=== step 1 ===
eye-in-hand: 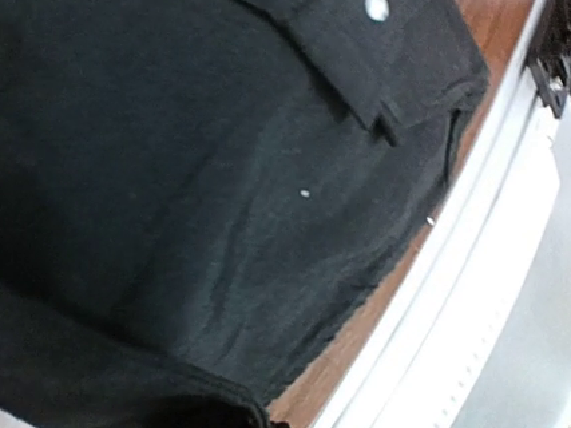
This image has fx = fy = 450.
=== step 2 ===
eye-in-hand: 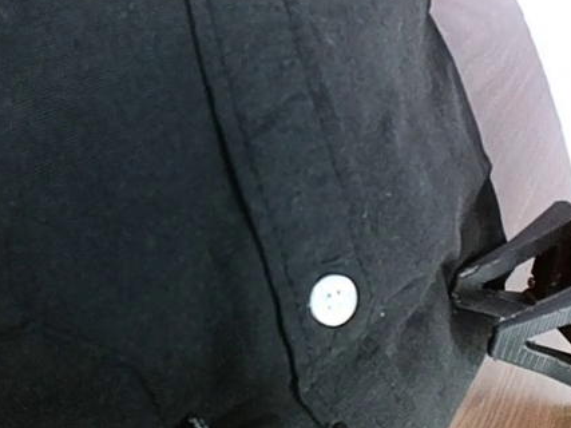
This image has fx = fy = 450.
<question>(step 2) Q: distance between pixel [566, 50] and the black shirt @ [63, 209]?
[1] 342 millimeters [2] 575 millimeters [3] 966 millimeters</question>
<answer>2</answer>
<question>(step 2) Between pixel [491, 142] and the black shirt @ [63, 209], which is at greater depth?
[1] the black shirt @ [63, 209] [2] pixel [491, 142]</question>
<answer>2</answer>
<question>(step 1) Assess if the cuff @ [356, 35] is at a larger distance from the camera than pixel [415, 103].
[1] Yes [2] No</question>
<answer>2</answer>
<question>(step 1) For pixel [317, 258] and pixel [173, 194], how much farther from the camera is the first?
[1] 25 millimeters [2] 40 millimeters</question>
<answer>2</answer>
